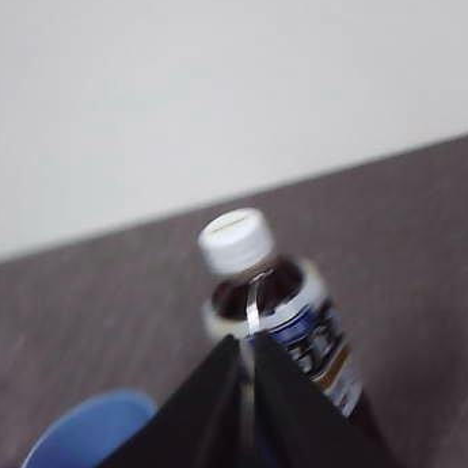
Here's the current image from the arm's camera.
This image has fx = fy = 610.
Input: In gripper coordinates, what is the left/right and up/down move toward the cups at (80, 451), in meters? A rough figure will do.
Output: 0.10 m left and 0.20 m down
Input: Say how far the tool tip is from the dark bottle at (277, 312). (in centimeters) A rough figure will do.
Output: ~15 cm
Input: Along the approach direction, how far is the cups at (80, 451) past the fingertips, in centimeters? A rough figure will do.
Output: ~19 cm
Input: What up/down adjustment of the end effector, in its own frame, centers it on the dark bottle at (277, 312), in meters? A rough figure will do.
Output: 0.07 m down
